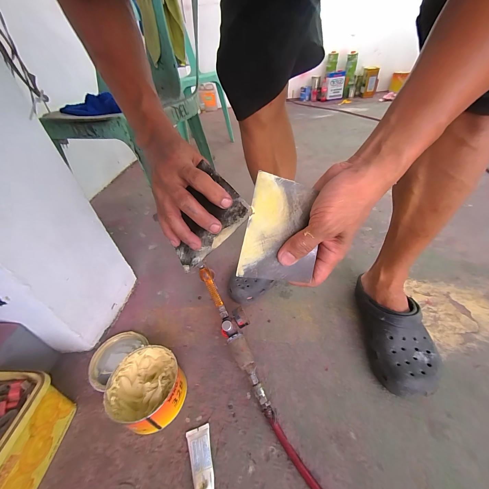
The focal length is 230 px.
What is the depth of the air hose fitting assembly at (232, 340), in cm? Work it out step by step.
Endpoints: (211, 271), (268, 416)
True size: about 31.9 cm
Size in pixels = sqrt((268 - 211)^2 + (416 - 271)^2) = 156 px
Depth = focal length * true size / size in pixels = 230 * 31.9 / 156 = 47.0 cm
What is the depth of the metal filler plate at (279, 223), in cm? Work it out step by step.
Endpoints: (294, 181), (272, 280)
True size: about 11.7 cm
Size in pixels = sqrt((294 - 272)^2 + (280 - 181)^2) = 101 px
Depth = focal length * true size / size in pixels = 230 * 11.7 / 101 = 26.6 cm
